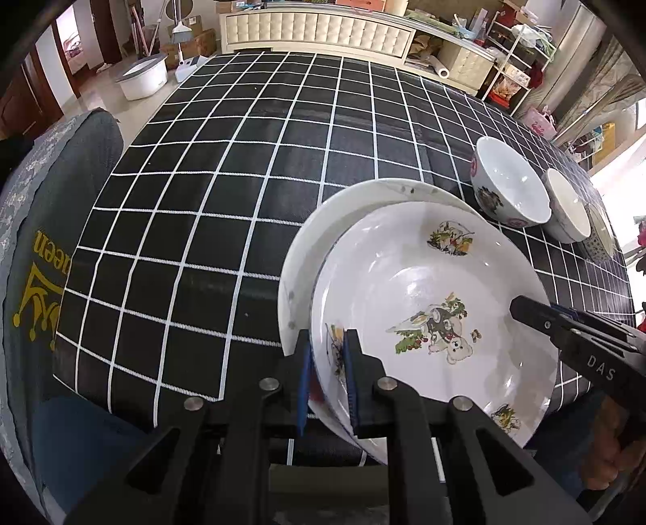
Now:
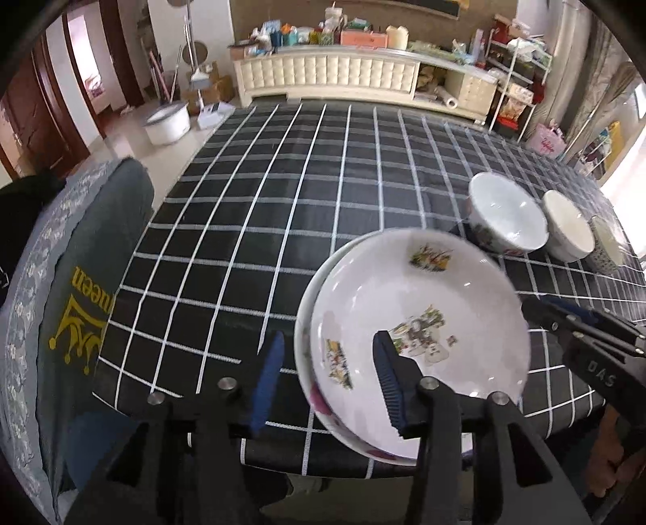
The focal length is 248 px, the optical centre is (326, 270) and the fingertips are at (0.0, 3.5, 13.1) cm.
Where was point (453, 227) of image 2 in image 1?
[453, 187]
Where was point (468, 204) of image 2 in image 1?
[471, 166]
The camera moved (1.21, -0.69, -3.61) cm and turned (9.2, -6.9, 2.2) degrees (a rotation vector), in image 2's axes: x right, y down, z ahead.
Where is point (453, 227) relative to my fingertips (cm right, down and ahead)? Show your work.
Match in image 1: (453, 187)
Lens distortion: too large to triangulate
Depth by eye: about 26.7 cm
Right of the camera: about 15.2 cm
Down from the camera: about -5.1 cm
Offset = (right, down, depth) - fingertips = (15.2, -5.1, 26.7) - (0.0, 3.5, 13.1) = (15.2, -8.6, 13.6) cm
Between the fingers? no
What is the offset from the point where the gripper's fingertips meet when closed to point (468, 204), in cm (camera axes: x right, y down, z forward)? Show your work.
Match in image 1: (471, 166)
Lens distortion: too large to triangulate
Depth by eye: about 23.5 cm
Right of the camera: about 15.7 cm
Down from the camera: about -7.3 cm
Offset = (right, down, depth) - fingertips = (15.7, -7.3, 23.5) - (0.0, 3.5, 13.1) = (15.7, -10.8, 10.4) cm
Between the fingers? no
